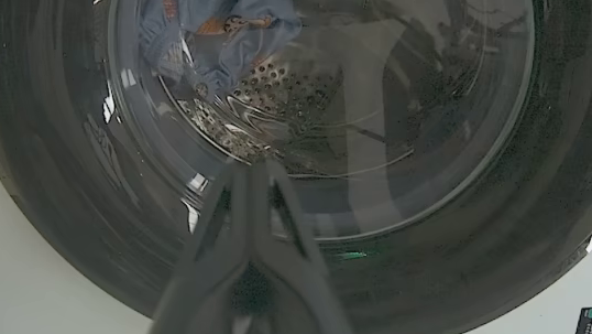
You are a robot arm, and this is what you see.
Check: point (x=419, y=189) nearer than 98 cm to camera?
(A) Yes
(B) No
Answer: A
